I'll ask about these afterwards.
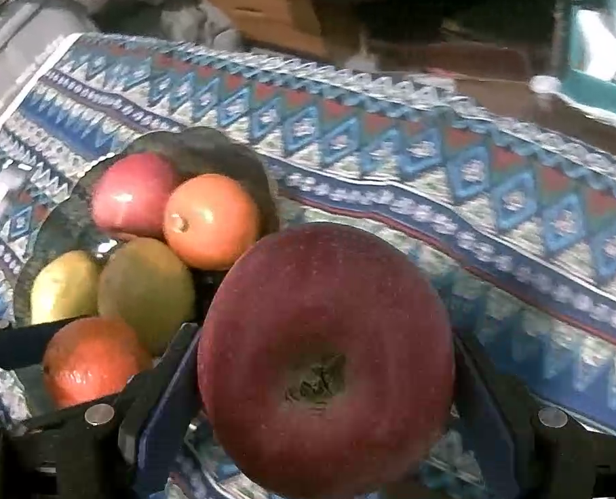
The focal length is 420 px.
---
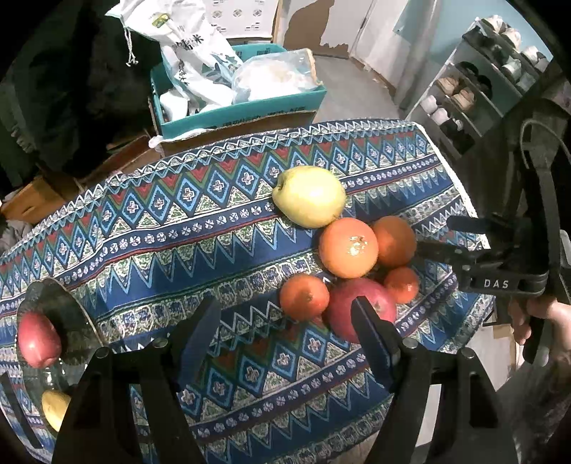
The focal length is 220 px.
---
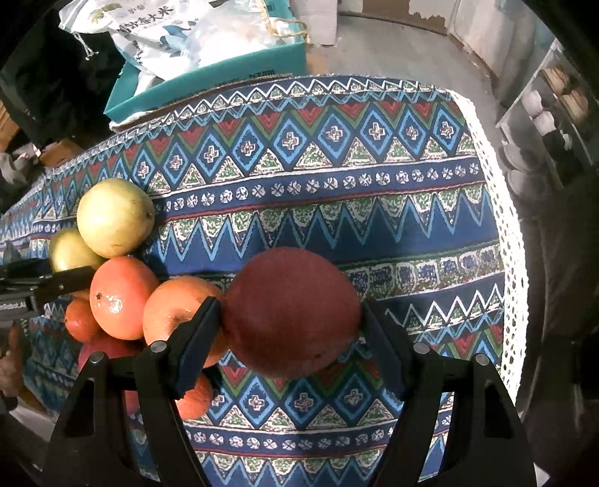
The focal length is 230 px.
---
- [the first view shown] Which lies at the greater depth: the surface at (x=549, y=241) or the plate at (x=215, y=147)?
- The plate at (x=215, y=147)
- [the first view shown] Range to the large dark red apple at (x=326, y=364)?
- 9 cm
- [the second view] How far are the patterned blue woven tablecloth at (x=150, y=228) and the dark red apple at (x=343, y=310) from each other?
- 21 cm
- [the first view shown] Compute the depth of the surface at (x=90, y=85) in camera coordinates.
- 43 cm
